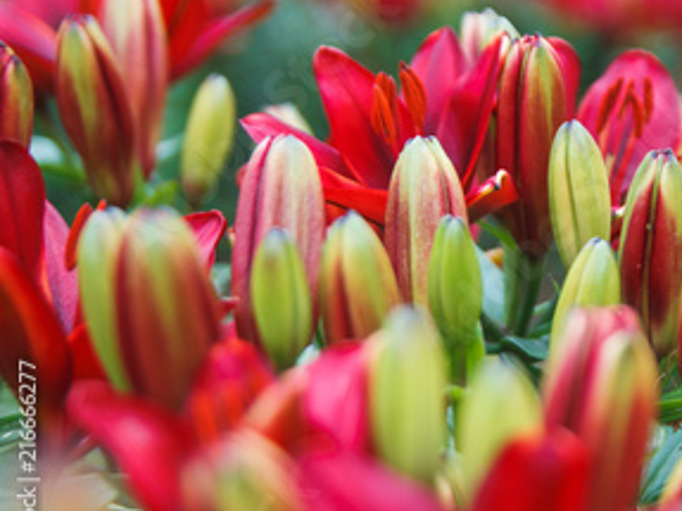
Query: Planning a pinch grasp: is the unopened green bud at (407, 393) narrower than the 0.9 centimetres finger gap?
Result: No
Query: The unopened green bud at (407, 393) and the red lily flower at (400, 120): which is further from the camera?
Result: The red lily flower
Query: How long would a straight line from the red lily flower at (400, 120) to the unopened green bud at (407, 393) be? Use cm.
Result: 20.3 centimetres
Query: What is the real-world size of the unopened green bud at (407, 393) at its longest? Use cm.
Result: 5.0 centimetres
